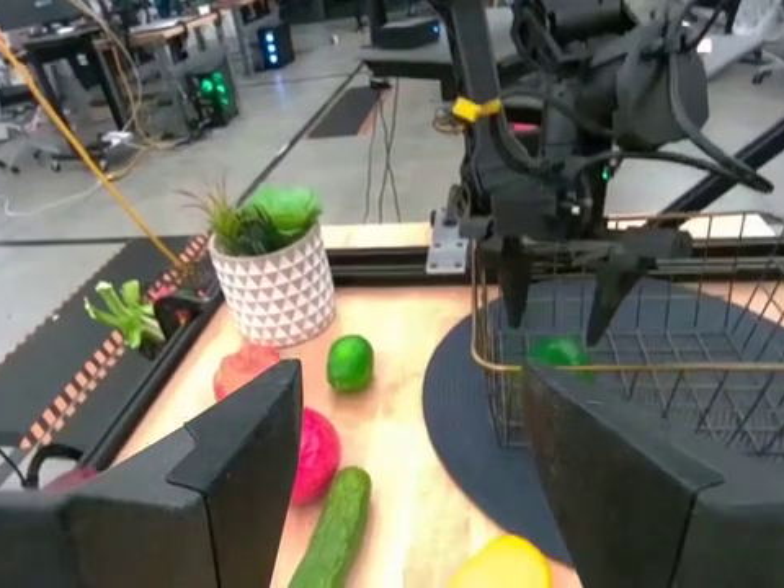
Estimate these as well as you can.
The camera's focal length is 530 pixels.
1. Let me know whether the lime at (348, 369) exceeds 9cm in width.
No
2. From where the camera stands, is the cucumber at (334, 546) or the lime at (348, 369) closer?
The cucumber
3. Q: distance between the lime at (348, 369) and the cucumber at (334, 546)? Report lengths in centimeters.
About 18.5cm
